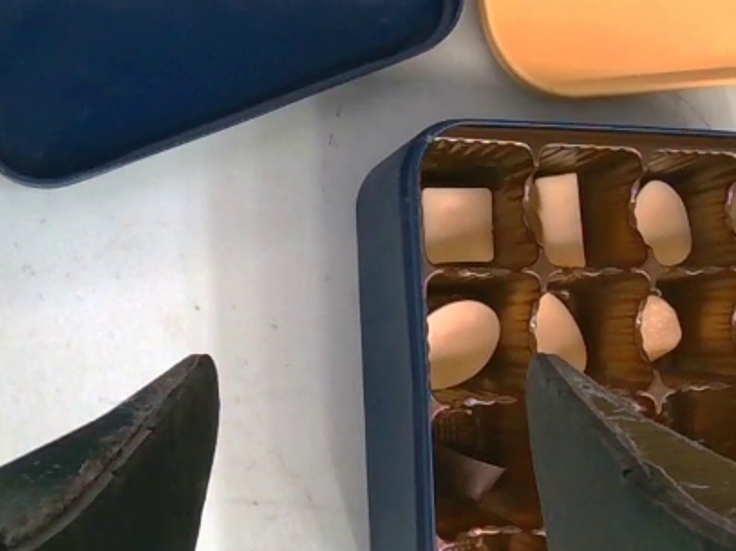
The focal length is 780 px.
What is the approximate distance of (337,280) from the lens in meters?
0.29

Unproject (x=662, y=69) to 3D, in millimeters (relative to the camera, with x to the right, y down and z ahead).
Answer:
(129, -90, 336)

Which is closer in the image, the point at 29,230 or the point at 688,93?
the point at 29,230

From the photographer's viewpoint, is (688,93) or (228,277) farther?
(688,93)

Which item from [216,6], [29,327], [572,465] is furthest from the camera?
[216,6]

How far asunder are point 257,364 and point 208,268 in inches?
1.50

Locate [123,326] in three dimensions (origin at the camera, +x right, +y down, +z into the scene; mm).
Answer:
(-83, 17, 267)

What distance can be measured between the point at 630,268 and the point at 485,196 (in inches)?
2.29

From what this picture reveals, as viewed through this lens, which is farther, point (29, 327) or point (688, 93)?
point (688, 93)

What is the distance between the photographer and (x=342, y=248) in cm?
29.1

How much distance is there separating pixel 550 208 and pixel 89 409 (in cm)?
18.0

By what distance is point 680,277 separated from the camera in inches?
11.90

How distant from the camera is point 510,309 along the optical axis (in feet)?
0.91

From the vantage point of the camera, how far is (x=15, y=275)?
259 millimetres

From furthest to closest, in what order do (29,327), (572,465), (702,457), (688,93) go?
1. (688,93)
2. (29,327)
3. (572,465)
4. (702,457)

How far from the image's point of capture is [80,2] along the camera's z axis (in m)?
0.27

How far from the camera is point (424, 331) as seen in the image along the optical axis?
240 millimetres

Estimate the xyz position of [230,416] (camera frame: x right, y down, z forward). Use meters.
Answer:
(-0.048, 0.050, 0.274)

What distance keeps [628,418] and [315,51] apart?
0.723 feet

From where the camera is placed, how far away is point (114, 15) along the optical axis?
0.27 metres

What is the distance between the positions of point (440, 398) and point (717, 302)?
0.12 meters

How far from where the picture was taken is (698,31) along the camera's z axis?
343mm

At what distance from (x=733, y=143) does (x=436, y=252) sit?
118 millimetres
